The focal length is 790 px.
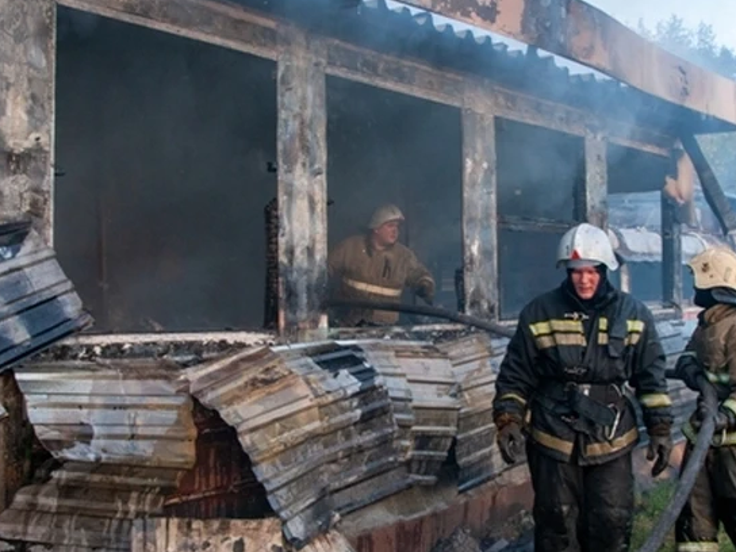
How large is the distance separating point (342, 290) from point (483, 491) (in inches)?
85.4

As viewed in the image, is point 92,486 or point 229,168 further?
point 229,168

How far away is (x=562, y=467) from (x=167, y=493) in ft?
6.91

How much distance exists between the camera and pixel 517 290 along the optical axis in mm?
12632

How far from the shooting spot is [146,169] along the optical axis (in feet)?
28.8

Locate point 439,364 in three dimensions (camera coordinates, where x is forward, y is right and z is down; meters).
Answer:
(5.40, 0.49, 0.61)

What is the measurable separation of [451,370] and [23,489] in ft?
8.93

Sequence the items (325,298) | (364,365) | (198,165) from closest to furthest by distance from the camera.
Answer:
(364,365) < (325,298) < (198,165)

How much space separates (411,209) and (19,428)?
6.99m

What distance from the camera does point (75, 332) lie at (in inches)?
154

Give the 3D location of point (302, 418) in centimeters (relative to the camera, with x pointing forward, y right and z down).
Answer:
(417, -33, 74)

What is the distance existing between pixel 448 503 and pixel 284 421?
213 centimetres

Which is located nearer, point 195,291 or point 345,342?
point 345,342

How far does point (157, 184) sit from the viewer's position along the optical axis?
8.86 metres

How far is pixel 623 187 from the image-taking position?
35.1 feet

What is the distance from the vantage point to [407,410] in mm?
4978

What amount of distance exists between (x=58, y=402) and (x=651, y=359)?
10.3ft

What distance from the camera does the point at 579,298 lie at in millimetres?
4401

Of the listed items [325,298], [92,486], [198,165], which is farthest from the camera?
[198,165]

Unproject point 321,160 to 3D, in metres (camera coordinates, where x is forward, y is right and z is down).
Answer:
(5.55, -0.32, -0.81)

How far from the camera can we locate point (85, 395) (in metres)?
3.90

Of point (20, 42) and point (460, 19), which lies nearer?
point (20, 42)

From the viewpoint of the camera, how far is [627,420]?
4.34 metres
